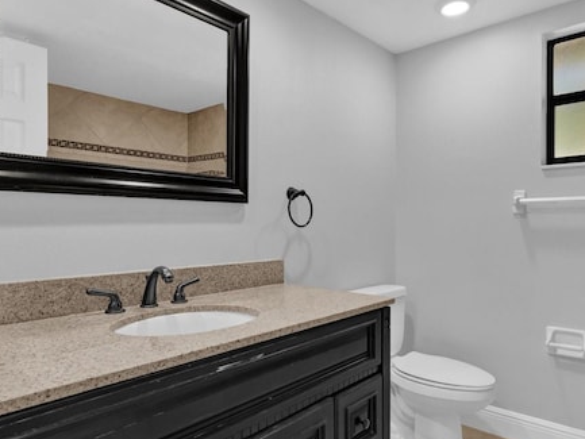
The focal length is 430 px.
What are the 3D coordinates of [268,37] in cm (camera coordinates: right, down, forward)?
(-11, -85, 202)

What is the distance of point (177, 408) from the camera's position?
92 centimetres

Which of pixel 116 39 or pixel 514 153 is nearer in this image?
pixel 116 39

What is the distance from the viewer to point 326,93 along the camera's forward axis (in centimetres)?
232

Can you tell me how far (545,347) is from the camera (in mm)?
2211

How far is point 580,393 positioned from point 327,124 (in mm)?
1924

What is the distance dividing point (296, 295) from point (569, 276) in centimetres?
150

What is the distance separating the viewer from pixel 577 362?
2.11 meters

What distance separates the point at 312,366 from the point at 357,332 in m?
0.25

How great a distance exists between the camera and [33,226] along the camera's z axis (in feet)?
4.34

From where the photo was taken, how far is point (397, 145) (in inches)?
112

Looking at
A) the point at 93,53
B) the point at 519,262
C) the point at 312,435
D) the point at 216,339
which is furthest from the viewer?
the point at 519,262

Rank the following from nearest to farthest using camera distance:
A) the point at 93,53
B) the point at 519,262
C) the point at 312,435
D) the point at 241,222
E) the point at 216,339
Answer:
the point at 216,339 → the point at 312,435 → the point at 93,53 → the point at 241,222 → the point at 519,262

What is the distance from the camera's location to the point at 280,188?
2058 millimetres

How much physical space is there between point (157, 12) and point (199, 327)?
1.16 m

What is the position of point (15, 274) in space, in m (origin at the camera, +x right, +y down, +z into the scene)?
(-0.80, 0.16, 1.28)

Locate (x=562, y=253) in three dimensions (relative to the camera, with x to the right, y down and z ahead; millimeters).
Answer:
(1424, 177, 2165)

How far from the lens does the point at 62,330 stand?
1.15 metres

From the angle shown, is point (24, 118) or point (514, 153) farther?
point (514, 153)

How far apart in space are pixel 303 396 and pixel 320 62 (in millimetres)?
1736

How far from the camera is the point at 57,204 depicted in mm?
1376

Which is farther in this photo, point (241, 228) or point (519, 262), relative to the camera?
point (519, 262)

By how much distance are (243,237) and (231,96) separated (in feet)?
1.98
